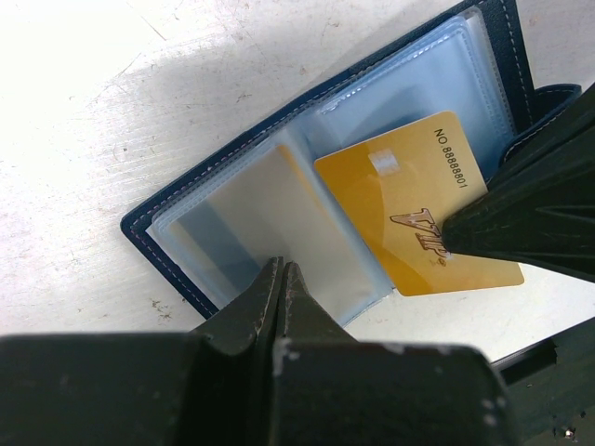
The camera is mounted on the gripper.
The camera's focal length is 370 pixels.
- Figure out whether point 477,104 or point 296,317 is nearer the camera.
= point 296,317
- Give the depth of point 567,203 relative to the camera. Use centimetres. Round it.
= 11
- Point 320,19: less than 20 cm from camera?
= yes
